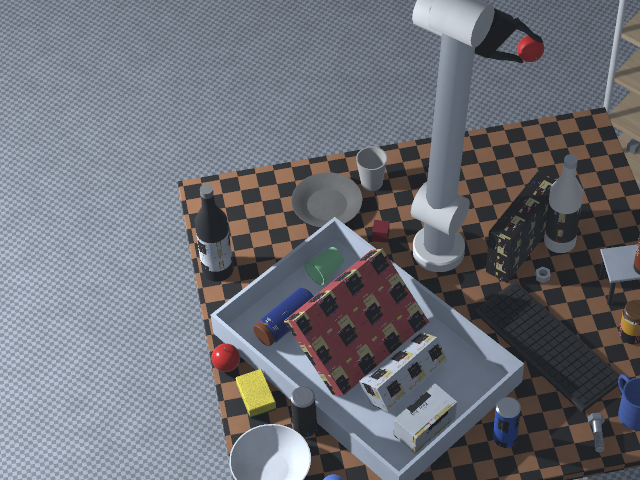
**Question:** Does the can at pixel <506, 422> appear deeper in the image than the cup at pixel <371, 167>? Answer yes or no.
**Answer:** No.

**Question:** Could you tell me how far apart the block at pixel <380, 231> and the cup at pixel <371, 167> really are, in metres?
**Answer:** 0.21 m.

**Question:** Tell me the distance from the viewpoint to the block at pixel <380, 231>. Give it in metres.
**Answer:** 3.86 m.

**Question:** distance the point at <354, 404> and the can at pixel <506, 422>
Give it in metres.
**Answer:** 0.36 m.

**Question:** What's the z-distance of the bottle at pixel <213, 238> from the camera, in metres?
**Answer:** 3.70 m.

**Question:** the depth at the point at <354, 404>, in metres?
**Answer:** 3.60 m.

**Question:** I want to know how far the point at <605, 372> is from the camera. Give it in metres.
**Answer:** 3.61 m.

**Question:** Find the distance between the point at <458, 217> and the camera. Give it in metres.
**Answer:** 3.70 m.

